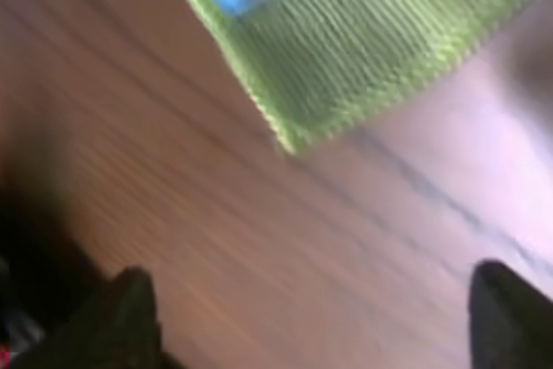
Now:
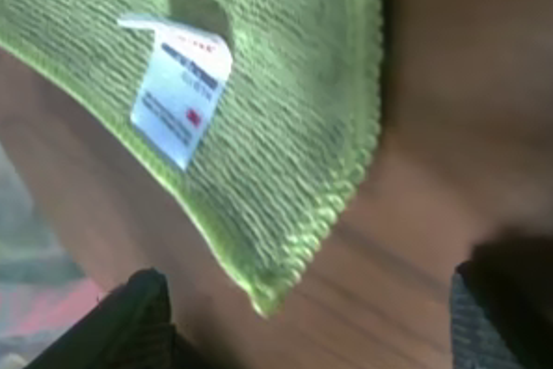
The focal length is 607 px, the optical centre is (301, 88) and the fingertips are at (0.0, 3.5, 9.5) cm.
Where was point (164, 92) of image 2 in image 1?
out of view
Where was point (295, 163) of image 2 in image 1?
[362, 54]
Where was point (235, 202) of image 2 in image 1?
[283, 58]
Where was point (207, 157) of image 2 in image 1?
[265, 16]
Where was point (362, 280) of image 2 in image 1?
[329, 158]
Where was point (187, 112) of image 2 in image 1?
out of view
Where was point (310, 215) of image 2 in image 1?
[365, 92]
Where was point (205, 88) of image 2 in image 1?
out of view
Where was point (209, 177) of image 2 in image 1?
[261, 31]
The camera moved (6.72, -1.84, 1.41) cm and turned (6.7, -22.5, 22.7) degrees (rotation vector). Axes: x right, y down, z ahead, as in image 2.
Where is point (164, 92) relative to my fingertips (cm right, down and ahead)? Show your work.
Match in image 1: out of view, so can't triangulate
Depth by eye ~ 13.4 cm
Right of the camera = (x - centre x) * depth / focal length = (164 - 301) * 13.4 / 607 = -3.0 cm
Down from the camera = (y - centre y) * depth / focal length = (92 - 88) * 13.4 / 607 = 0.1 cm
Offset = (right, down, depth) - fingertips = (-3.0, 0.1, 13.4) - (0.0, 3.5, 9.5) = (-3.0, -3.4, 3.9) cm
Between the fingers? no
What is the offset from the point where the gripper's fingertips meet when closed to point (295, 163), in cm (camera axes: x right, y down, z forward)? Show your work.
Match in image 1: (362, 54)
Lens distortion: small
With the camera's turn undone = (362, 54) rotated by (-6.7, 22.5, -22.7) degrees = (613, 50)
Parallax in x = 613 - 295 = 318 px
Pixels from centre = 613 - 301 = 312 px
Depth = (focal length * move right - pixels from centre * move ahead) / parallax = (607 * 6.72 - 312 * 1.41) / 318 = (4079.04 - 439.92) / 318 = 3639.12 / 318 = 11.4 cm
Right of the camera = (x - centre x) * depth / focal length = (295 - 301) * 11.4 / 607 = -0.1 cm
Down from the camera = (y - centre y) * depth / focal length = (163 - 88) * 11.4 / 607 = 1.4 cm
Offset = (right, down, depth) - fingertips = (-0.1, 1.4, 11.4) - (0.0, 3.5, 9.5) = (-0.1, -2.1, 1.9) cm
Between the fingers? no
